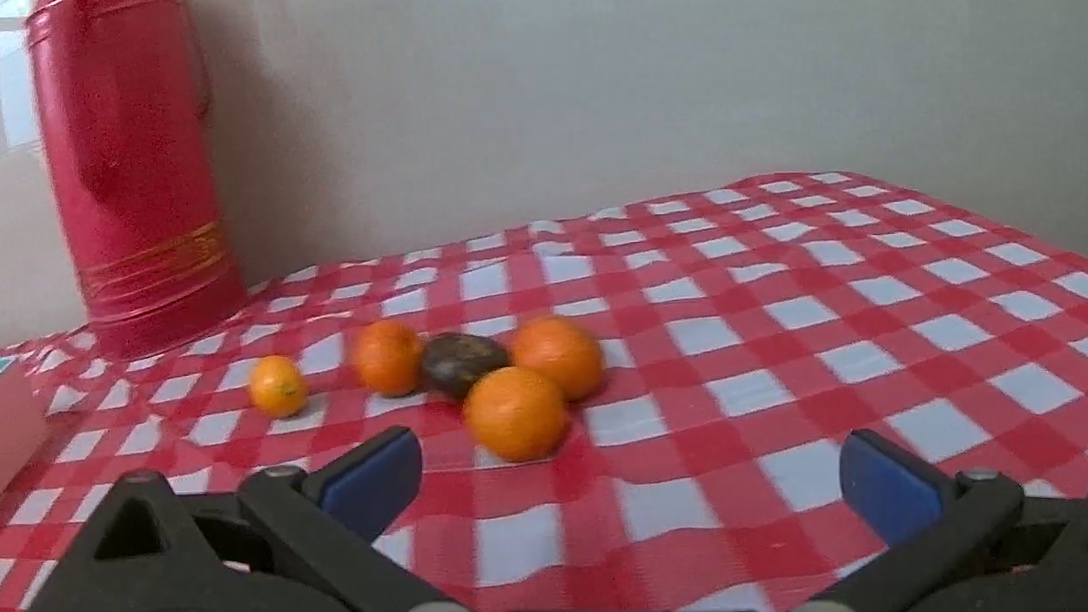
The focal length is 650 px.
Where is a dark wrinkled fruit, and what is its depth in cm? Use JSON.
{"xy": [458, 359], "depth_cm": 29.6}
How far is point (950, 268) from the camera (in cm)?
37.2
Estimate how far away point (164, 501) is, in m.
0.07
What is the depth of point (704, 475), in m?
0.23
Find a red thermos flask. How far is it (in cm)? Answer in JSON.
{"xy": [119, 97], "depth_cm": 34.5}
